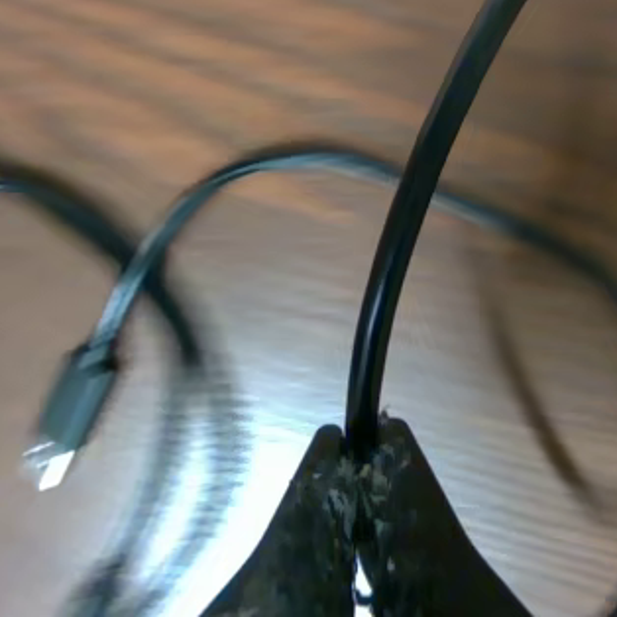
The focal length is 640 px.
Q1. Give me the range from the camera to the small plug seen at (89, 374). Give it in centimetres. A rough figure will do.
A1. 18 cm

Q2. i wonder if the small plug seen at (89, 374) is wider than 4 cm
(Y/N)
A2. N

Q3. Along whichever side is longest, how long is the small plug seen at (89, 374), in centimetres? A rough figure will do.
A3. 5 cm

